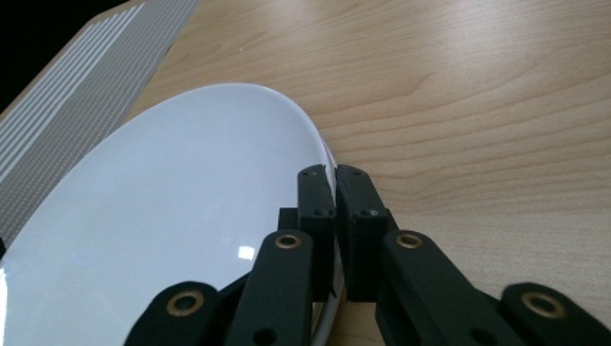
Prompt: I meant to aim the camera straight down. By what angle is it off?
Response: Roughly 42 degrees

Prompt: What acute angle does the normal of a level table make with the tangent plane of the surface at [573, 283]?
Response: Roughly 90 degrees

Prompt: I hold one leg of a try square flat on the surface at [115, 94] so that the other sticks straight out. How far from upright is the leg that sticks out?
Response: Roughly 0 degrees

